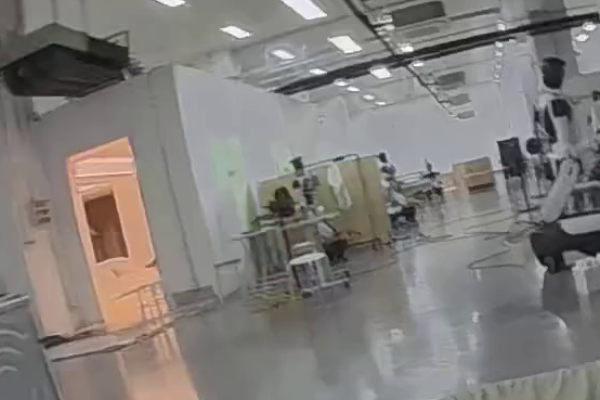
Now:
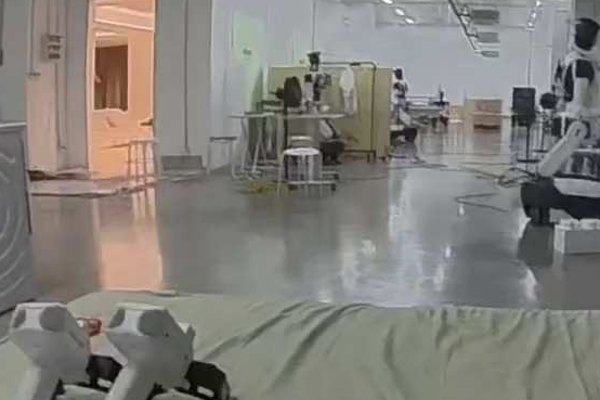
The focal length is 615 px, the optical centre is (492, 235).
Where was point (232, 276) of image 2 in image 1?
[270, 397]
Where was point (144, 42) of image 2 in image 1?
[129, 187]
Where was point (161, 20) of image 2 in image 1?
[140, 161]
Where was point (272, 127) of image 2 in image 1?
[273, 240]
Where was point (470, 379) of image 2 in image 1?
out of view
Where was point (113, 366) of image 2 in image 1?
out of view
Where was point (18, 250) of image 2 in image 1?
out of view
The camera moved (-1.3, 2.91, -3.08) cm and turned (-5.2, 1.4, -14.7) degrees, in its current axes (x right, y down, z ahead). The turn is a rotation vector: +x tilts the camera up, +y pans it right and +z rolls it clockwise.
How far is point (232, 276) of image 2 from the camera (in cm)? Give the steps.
In image 1: (270, 397)
Lens distortion: too large to triangulate
Estimated depth ≈ 328.9 cm
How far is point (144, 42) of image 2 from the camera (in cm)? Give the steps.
In image 1: (129, 187)
Lens distortion: too large to triangulate
Estimated depth ≈ 663.4 cm
